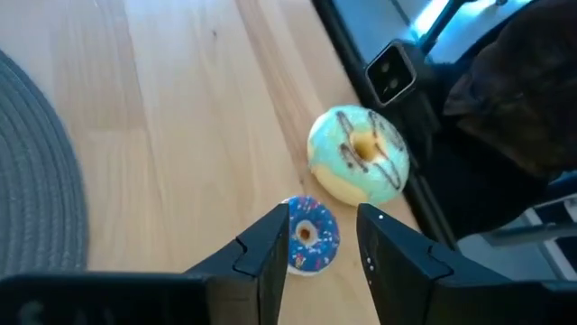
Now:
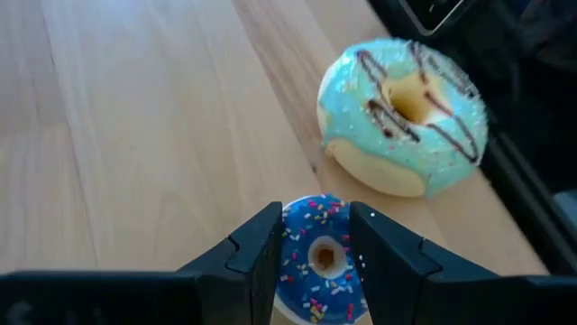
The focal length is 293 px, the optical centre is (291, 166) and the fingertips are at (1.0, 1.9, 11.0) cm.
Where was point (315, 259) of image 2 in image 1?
[299, 233]
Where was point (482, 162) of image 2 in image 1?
[403, 190]
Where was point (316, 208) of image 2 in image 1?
[303, 204]
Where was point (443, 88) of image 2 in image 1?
[385, 142]
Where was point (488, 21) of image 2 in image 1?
[416, 106]
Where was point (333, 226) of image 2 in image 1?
[312, 215]
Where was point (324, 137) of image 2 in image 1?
[310, 161]
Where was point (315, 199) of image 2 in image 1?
[302, 199]
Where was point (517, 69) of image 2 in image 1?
[431, 138]
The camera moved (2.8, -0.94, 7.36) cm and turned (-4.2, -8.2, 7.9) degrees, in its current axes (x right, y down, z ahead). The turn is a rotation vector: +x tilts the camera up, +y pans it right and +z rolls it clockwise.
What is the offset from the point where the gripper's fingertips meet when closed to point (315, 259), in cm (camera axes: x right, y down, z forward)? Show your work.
In image 1: (299, 233)
Lens distortion: small
With the camera's turn undone = (299, 233) rotated by (4.2, 8.2, -7.9) degrees = (349, 207)
Shift in y = 207 - 259 = -52 px
Pixels from centre = 207 - 166 = 41 px
Depth = (focal length * move down - pixels from centre * move ahead) / shift = (293 * (-0.94) - 41 * 7.36) / (-52) = (-275.42 - 301.76) / (-52) = -577.18 / (-52) = 11.1 cm
Right of the camera = (x - centre x) * depth / focal length = (315 - 291) * 11.1 / 293 = 0.9 cm
Down from the camera = (y - centre y) * depth / focal length = (259 - 166) * 11.1 / 293 = 3.5 cm
From the fingertips = (right, down, depth) - fingertips = (0.9, 3.5, 11.1) - (1.0, 1.9, 11.0) = (-0.1, 1.6, 0.1) cm
Between the fingers? maybe
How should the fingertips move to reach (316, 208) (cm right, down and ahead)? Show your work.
In image 1: (303, 204)
Lens distortion: small
With the camera's turn undone = (303, 204) rotated by (4.2, 8.2, -7.9) degrees = (349, 178)
Shift in x = 349 - 316 = 33 px
Pixels from centre = 349 - 291 = 58 px
Depth = (focal length * move right - pixels from centre * move ahead) / shift = (293 * 2.8 - 58 * 7.36) / 33 = (820.4 - 426.88) / 33 = 393.52 / 33 = 11.9 cm
Right of the camera = (x - centre x) * depth / focal length = (316 - 291) * 11.9 / 293 = 1.0 cm
Down from the camera = (y - centre y) * depth / focal length = (208 - 166) * 11.9 / 293 = 1.7 cm
From the fingertips = (right, down, depth) - fingertips = (1.0, 1.7, 11.9) - (1.0, 1.9, 11.0) = (0.0, -0.2, 0.9) cm
Between the fingers? maybe
